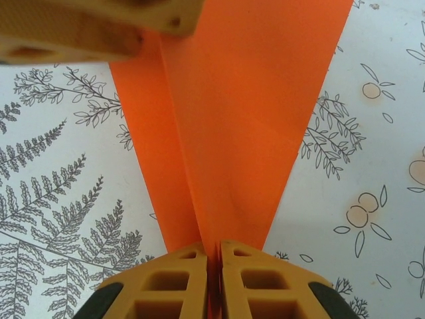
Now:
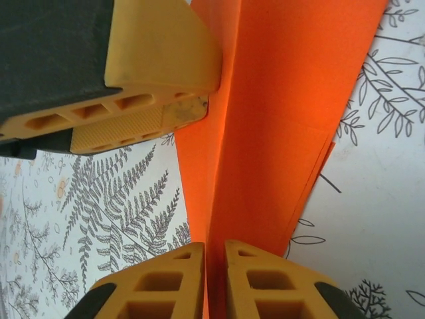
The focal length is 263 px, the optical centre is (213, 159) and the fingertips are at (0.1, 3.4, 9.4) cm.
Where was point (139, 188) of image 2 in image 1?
[31, 171]
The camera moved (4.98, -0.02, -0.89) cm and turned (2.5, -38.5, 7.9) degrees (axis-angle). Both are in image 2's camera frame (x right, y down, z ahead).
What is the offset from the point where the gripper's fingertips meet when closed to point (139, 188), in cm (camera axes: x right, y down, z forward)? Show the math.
Match in image 1: (31, 171)
Lens distortion: small
Corrected for the turn = (31, 171) rotated by (-2.5, 38.5, -7.9) degrees = (233, 189)
Disparity in x = 233 - 139 = 94 px
Pixels from centre = 233 - 213 = 20 px
Depth = (focal length * move right - pixels from centre * move ahead) / disparity = (263 * 4.98 - 20 * (-0.89)) / 94 = (1309.74 - (-17.8)) / 94 = 1327.54 / 94 = 14.1 cm
Right of the camera = (x - centre x) * depth / focal length = (139 - 213) * 14.1 / 263 = -4.0 cm
Down from the camera = (y - centre y) * depth / focal length = (188 - 159) * 14.1 / 263 = 1.6 cm
Offset = (right, down, depth) - fingertips = (-4.0, 1.6, 14.1) - (0.1, 3.4, 9.4) = (-4.1, -1.8, 4.7) cm
Would the fingertips close on that exact spot? no
